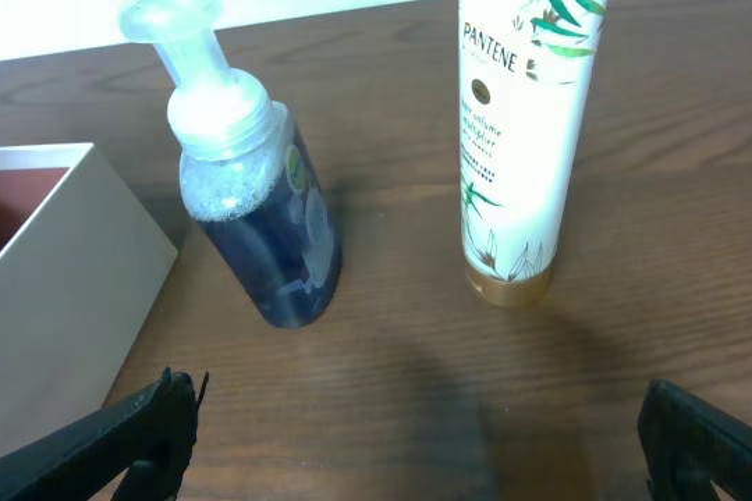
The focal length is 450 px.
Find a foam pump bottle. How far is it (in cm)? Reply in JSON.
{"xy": [248, 181], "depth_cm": 18.9}
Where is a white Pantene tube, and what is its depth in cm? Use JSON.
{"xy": [527, 42], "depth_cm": 13.8}
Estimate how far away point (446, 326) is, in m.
0.247
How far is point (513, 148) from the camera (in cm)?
16.9
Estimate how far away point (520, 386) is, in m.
0.220
